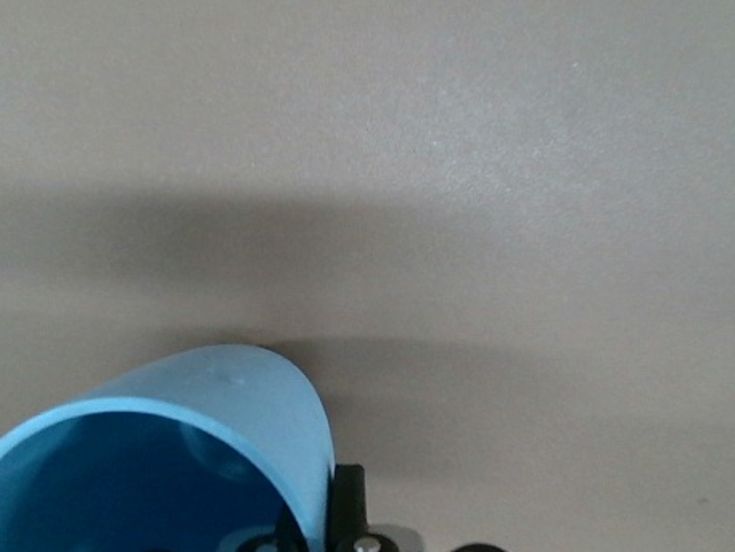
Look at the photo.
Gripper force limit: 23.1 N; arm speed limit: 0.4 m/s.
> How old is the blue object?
Can't tell from the photo.
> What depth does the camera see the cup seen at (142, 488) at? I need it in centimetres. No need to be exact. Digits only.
19
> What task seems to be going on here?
Gripping or moving a blue cup.
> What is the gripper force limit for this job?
The gripper force limit is 23.1 N.
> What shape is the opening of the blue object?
The opening is round.
